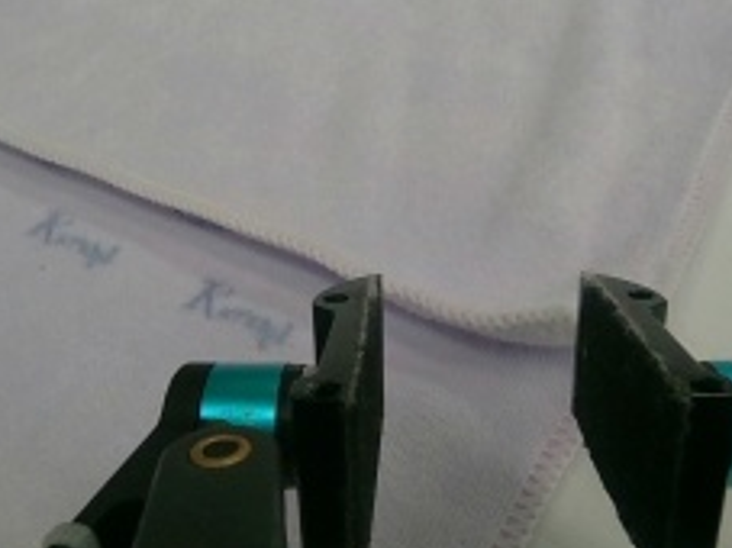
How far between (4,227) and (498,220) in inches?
4.85

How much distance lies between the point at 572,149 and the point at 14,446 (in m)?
0.145

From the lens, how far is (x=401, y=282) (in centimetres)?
15.7

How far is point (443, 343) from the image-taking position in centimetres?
14.7

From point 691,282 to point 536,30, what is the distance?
101 millimetres

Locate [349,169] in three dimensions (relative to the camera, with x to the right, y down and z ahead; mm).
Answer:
(-4, -27, 183)

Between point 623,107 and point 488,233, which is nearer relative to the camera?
point 488,233

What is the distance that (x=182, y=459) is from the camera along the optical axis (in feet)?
0.221

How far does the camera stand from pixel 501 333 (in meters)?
0.146

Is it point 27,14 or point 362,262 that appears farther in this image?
point 27,14

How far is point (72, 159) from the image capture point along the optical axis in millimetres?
197

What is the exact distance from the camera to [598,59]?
201 mm

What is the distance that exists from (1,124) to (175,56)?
5.4 cm

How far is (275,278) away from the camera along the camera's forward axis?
163mm

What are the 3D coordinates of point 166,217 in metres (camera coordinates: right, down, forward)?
(-0.049, -0.014, 0.179)

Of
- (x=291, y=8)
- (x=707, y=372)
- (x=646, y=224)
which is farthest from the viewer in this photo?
(x=291, y=8)

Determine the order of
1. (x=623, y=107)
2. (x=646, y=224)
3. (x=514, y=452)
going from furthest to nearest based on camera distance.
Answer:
1. (x=623, y=107)
2. (x=646, y=224)
3. (x=514, y=452)

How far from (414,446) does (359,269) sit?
4.5cm

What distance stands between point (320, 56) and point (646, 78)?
3.74 inches

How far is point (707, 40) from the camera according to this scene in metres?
0.202

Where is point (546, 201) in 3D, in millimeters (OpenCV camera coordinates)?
(44, -17, 169)

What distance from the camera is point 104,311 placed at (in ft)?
0.530

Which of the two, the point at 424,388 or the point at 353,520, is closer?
the point at 353,520
